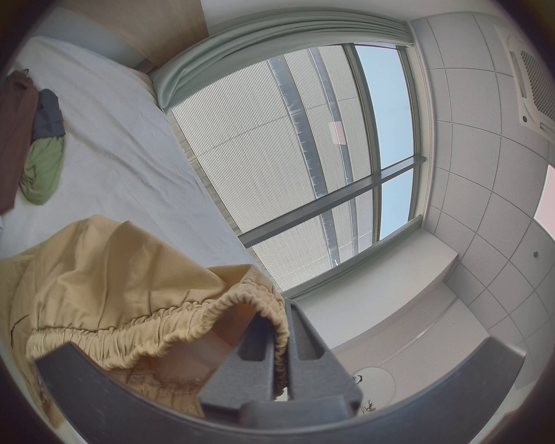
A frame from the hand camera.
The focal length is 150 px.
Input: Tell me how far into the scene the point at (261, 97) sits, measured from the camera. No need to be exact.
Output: The camera is 94 centimetres from the point at (261, 97).
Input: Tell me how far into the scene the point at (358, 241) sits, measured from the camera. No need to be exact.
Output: The camera is 192 centimetres from the point at (358, 241).
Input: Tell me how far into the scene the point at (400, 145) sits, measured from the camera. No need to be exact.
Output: The camera is 147 centimetres from the point at (400, 145).
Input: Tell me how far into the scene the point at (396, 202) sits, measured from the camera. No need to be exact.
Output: The camera is 183 centimetres from the point at (396, 202).
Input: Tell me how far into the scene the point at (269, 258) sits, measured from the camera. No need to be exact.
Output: The camera is 163 centimetres from the point at (269, 258).
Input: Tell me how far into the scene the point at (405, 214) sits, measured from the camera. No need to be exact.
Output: The camera is 203 centimetres from the point at (405, 214).
